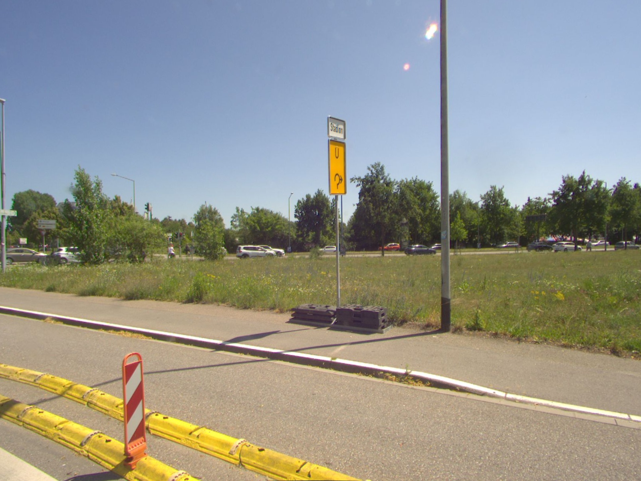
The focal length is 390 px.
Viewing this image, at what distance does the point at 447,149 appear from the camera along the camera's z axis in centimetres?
643

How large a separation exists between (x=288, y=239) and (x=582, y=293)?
216 ft

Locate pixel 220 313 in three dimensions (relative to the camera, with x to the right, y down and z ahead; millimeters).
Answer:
(-2146, 1503, 8360)

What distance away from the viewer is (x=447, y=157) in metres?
6.40

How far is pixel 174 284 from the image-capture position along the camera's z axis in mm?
10678

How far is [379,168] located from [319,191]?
24363 millimetres

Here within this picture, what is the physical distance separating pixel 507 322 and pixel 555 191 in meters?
58.8

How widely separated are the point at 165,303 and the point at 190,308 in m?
1.19

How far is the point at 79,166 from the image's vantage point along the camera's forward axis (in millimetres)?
23884

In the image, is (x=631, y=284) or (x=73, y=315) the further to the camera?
(x=631, y=284)

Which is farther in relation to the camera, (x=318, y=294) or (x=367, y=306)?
(x=318, y=294)

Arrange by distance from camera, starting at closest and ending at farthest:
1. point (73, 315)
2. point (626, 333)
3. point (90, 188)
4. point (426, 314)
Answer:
point (626, 333) → point (426, 314) → point (73, 315) → point (90, 188)

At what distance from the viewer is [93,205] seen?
24.5 meters

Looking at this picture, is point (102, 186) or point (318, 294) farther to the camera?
point (102, 186)

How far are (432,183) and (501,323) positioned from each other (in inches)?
2882

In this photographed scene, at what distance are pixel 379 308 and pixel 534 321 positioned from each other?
8.88ft

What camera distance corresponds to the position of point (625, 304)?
8.27 metres

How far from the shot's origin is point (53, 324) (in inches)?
315

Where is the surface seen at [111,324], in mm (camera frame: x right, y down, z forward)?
(-4065, 1561, 7543)

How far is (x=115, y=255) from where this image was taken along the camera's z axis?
1020 inches

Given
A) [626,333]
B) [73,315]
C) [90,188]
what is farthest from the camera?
[90,188]

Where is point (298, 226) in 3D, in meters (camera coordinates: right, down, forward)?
(-4.04, -2.42, 71.44)

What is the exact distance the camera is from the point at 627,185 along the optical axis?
57.3m
